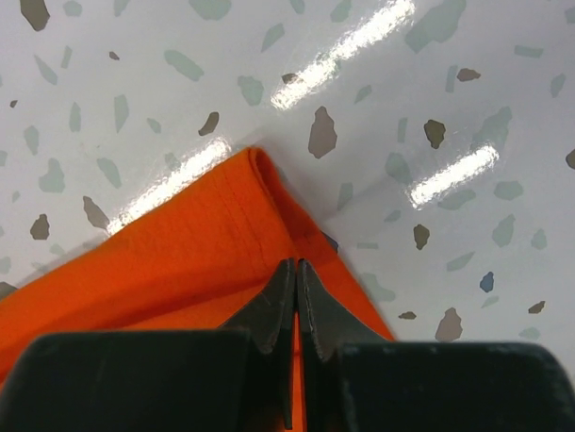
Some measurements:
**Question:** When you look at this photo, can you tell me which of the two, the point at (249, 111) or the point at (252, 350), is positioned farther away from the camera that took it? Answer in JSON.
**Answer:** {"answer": "point at (249, 111)"}

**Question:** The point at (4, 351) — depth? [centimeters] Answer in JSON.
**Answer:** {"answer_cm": 22.6}

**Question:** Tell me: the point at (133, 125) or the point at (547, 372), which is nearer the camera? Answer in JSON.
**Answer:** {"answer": "point at (547, 372)"}

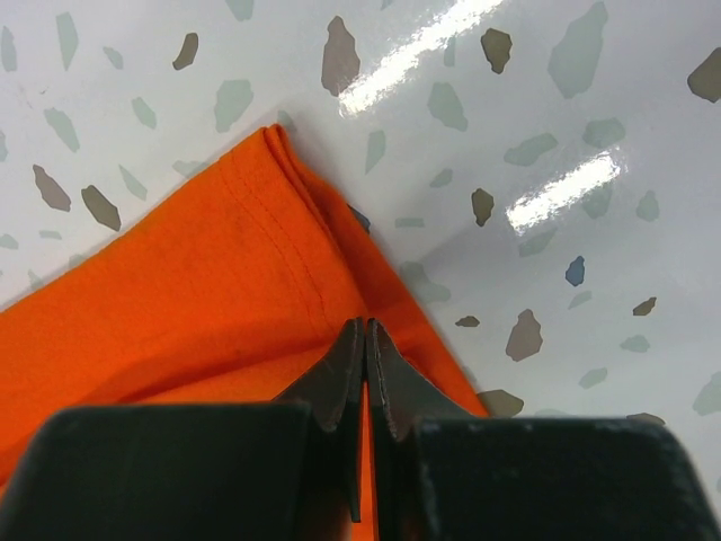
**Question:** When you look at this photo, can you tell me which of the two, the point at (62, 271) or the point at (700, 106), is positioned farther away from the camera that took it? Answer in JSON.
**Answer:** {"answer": "point at (62, 271)"}

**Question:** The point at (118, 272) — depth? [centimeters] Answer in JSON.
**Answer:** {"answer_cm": 18.5}

